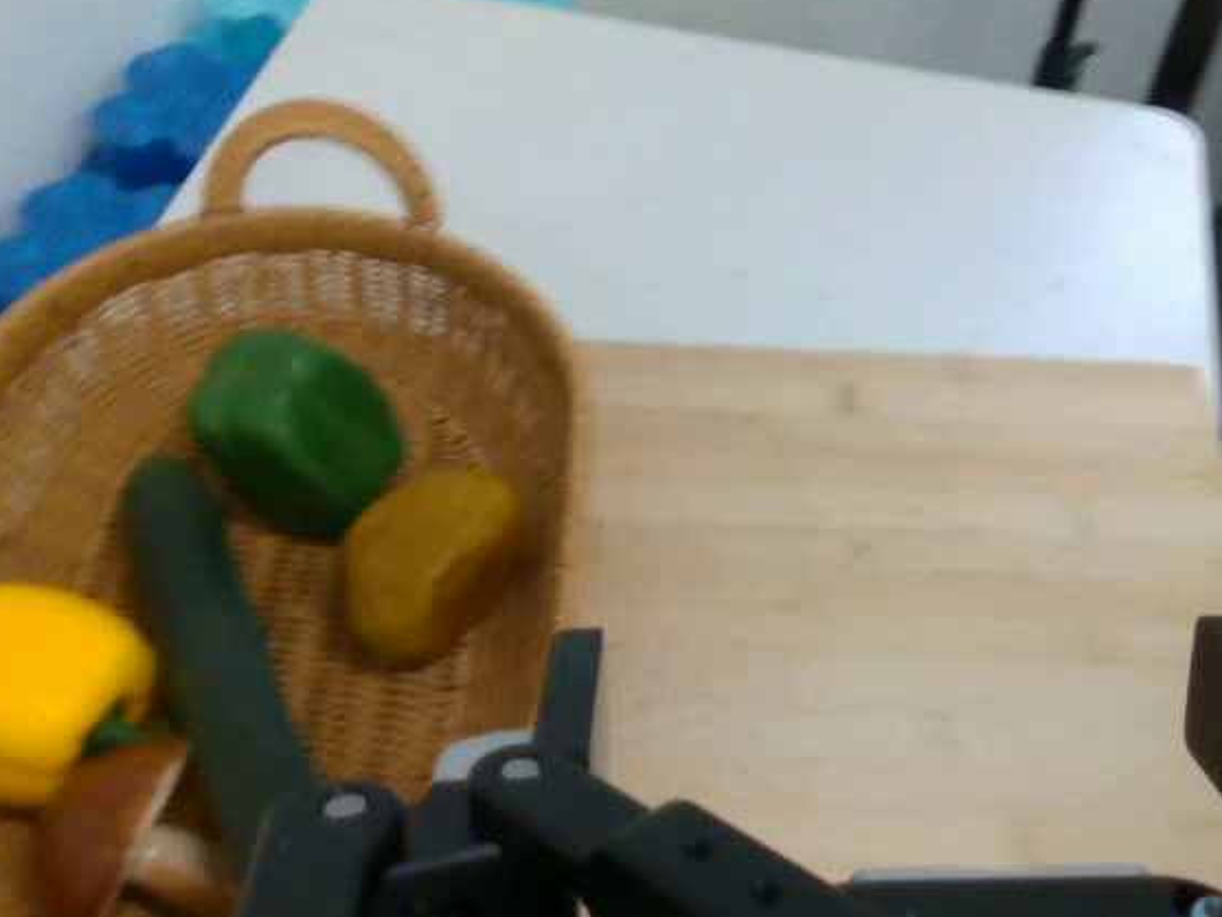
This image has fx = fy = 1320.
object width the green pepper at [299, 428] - 89 mm
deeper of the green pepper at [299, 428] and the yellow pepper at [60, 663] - the green pepper
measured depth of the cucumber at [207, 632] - 501 mm
